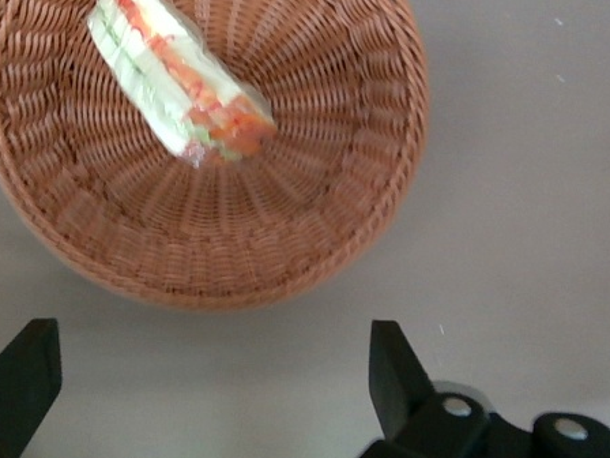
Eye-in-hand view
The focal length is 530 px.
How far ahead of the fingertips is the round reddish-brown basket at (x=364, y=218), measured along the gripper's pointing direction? 20.5cm
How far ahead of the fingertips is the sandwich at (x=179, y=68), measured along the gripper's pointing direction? 13.9cm
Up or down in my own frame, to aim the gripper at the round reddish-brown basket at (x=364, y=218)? Down
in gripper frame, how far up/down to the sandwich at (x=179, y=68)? 7.9cm up
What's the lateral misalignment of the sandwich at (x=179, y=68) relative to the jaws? 3.0cm left
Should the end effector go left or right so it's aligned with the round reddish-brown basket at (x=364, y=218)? Right
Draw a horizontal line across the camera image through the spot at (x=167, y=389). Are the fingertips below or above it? Above
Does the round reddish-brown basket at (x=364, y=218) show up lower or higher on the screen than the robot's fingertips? Higher
